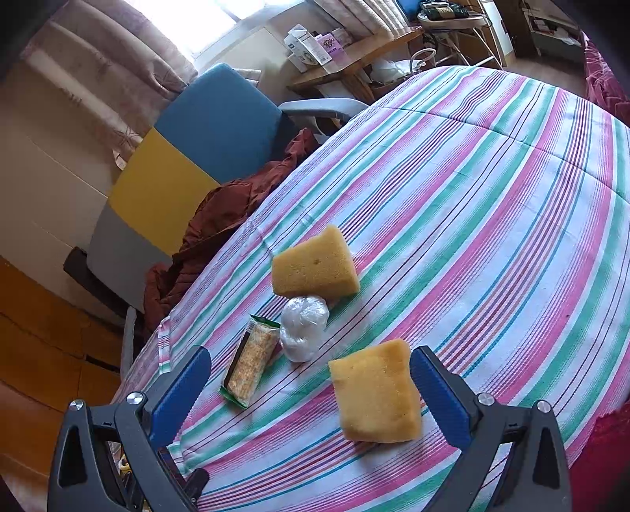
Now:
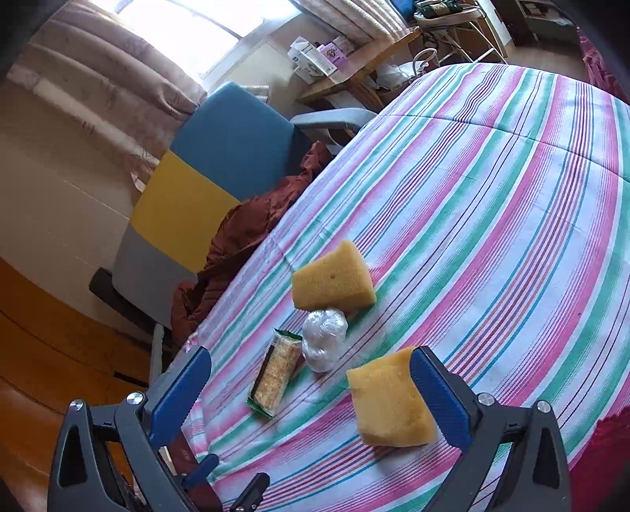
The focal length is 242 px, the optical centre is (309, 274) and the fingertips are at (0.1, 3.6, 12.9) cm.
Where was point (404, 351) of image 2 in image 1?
[388, 344]
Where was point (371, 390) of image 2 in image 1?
[355, 383]
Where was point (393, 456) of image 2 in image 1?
[376, 452]
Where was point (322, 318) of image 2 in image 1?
[303, 305]
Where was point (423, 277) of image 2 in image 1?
[409, 268]
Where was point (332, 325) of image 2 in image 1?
[313, 313]
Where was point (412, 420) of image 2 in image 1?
[398, 415]
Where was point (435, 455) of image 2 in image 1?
[420, 452]
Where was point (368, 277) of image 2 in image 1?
[352, 266]
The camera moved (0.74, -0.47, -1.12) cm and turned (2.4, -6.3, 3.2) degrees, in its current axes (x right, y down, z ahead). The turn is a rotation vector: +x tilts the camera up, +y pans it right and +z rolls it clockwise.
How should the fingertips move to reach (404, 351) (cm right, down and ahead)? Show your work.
Match in image 1: (388, 344)
Lens distortion: too large to triangulate
Estimated depth ~ 15.6 cm
Right of the camera ~ 6.7 cm
Down from the camera ~ 5.5 cm
From the fingertips = (right, down, depth) - fingertips = (6.7, 5.5, 15.6) - (0.1, 3.6, 12.9) = (6.6, 1.9, 2.7) cm
Between the fingers? no
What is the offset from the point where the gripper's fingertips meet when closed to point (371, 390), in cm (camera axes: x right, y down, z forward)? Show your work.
Match in image 1: (355, 383)
Lens distortion: too large to triangulate
Estimated depth ~ 15.5 cm
Right of the camera ~ 4.4 cm
Down from the camera ~ 8.3 cm
From the fingertips = (right, down, depth) - fingertips = (4.4, 8.3, 15.5) - (0.1, 3.6, 12.9) = (4.3, 4.7, 2.6) cm
Between the fingers? no
